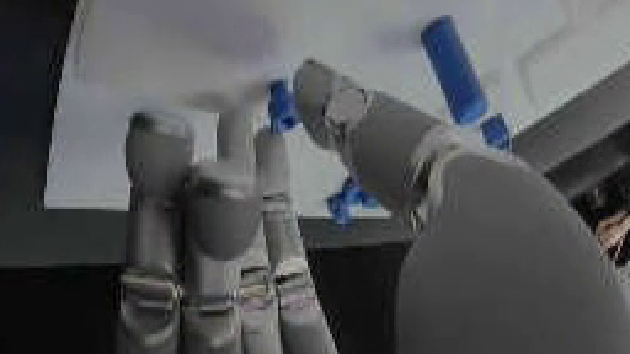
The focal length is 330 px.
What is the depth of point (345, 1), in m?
0.117
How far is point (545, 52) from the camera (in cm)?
20.3
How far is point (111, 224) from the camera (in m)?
0.204
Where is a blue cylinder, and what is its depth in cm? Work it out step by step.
Position in the image: (466, 99)
Edge pixels: (434, 24), (475, 121)
Apparent size = sqrt((475 - 434)^2 + (121 - 24)^2) = 105 px
Physical size ≈ 3.9 cm
Depth = focal length * physical size / apparent size = 330 * 3.9 / 105 = 12.3 cm
